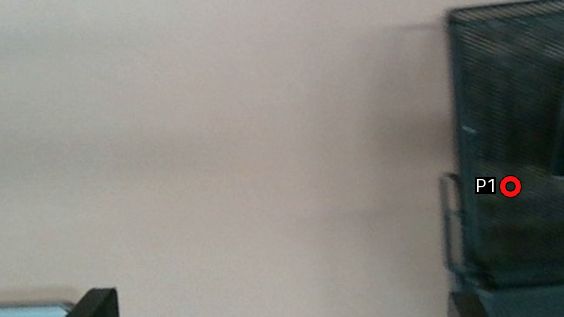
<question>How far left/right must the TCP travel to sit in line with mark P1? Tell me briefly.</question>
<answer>About 16 cm to the right.</answer>
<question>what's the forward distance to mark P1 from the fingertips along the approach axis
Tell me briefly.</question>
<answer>Mark P1: 29 cm.</answer>
